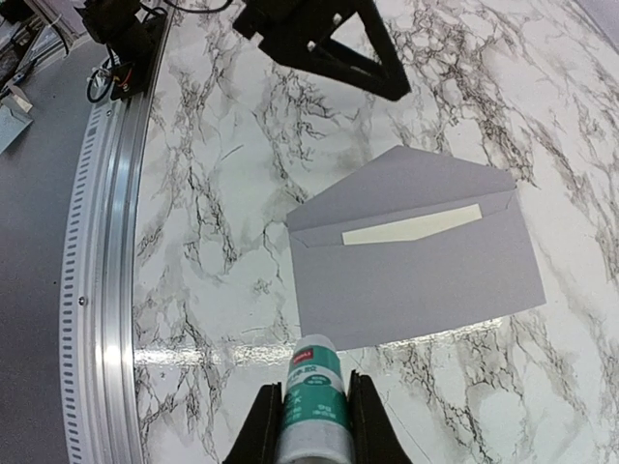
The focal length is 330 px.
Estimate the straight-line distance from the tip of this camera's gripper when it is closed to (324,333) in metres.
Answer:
0.18

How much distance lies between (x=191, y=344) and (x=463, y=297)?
24.8 cm

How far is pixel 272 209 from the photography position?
31.7cm

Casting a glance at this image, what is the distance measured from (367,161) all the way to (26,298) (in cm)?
48.3

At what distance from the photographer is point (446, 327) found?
25.2 centimetres

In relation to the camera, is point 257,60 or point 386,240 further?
point 257,60

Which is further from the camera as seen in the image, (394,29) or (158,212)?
(394,29)

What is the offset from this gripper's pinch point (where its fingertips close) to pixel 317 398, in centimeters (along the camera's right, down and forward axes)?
(0.3, -0.8, -1.4)

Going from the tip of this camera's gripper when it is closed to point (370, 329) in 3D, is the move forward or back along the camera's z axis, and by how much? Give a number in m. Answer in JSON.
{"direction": "forward", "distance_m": 0.171}

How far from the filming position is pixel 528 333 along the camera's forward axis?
233 millimetres

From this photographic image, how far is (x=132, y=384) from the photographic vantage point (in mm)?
288

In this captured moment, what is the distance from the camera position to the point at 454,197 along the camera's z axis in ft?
0.94

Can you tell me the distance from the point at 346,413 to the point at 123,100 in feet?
1.68

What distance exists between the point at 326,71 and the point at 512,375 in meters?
0.28

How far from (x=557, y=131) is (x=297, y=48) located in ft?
1.00

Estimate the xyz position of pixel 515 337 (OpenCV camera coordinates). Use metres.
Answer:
(0.182, 0.092, 0.235)

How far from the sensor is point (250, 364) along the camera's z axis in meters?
0.27

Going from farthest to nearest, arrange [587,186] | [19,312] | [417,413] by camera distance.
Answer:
[19,312] > [587,186] > [417,413]

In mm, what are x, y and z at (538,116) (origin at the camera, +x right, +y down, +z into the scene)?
(263, -126, 293)

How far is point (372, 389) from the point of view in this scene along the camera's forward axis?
3.20 inches

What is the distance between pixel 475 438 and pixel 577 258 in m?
0.19

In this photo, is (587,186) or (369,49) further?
(369,49)

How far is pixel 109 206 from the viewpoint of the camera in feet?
1.20

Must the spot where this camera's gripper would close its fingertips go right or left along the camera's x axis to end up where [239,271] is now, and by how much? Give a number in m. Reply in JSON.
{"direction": "left", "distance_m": 0.058}

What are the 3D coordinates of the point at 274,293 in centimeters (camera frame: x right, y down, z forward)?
(-2.4, 5.6, 29.0)

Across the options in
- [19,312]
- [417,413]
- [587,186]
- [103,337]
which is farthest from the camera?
[19,312]

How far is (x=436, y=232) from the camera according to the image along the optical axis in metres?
0.28
